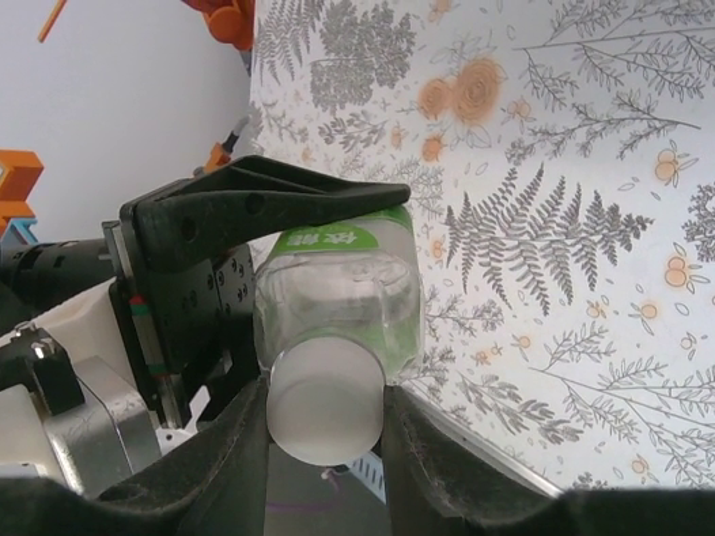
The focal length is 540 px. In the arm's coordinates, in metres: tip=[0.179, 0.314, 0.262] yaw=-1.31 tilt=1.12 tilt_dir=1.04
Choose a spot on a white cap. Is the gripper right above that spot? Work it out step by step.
White cap: pixel (326, 381)
Where the gripper would land: (711, 317)
Error right in the image ~ 0.010 m (measured parallel to the ground, though from here the point appears left of the landing spot)
Error up in the image ~ 0.008 m (measured parallel to the ground, though from here the point appears below the landing spot)
Image right, in the arm's axes = (cos(yaw), sin(yaw)) = (cos(-1.31), sin(-1.31)) = (0.258, -0.966)
Image up, in the arm's axes = (-sin(yaw), cos(yaw)) = (0.966, 0.258)
Move = error right * image right + error up * image up = 0.010 * (0.258, -0.966) + 0.008 * (0.966, 0.258) = (0.010, -0.008) m
Target = tip + move = (0.179, 0.314) + (0.010, -0.008) = (0.189, 0.306) m
Distance to move = sqrt(0.010**2 + (-0.008)**2) = 0.013 m
Lined up (within 0.02 m)? 0.013 < 0.02, so yes
